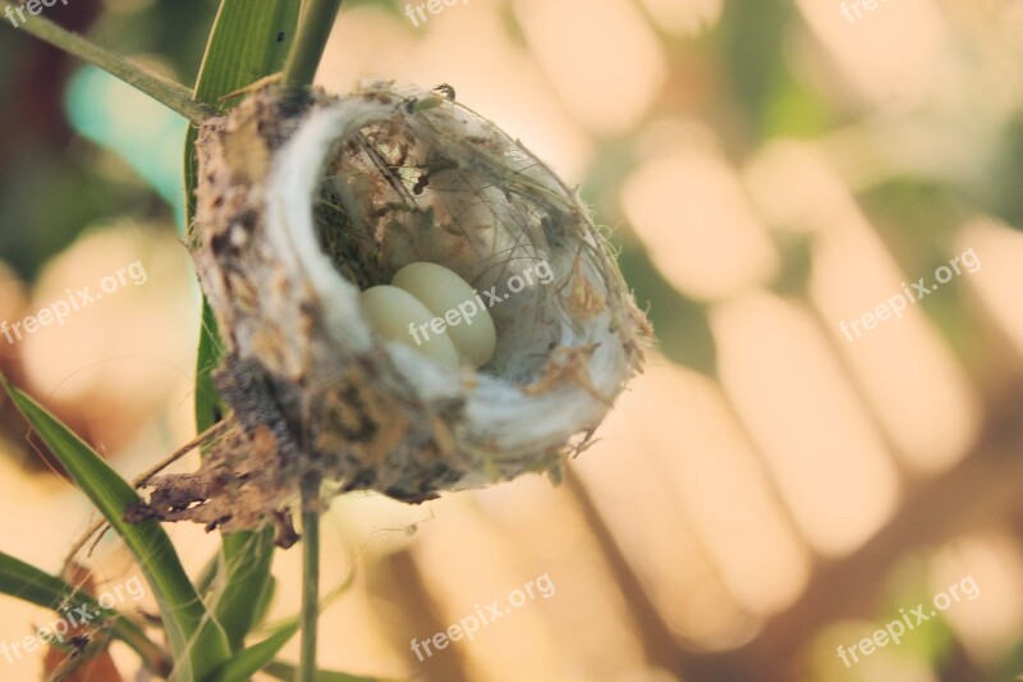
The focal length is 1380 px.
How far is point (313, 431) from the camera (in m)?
0.120
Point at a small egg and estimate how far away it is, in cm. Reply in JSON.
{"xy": [452, 309], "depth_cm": 14.9}
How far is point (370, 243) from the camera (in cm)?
15.5
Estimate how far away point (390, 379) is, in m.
0.122
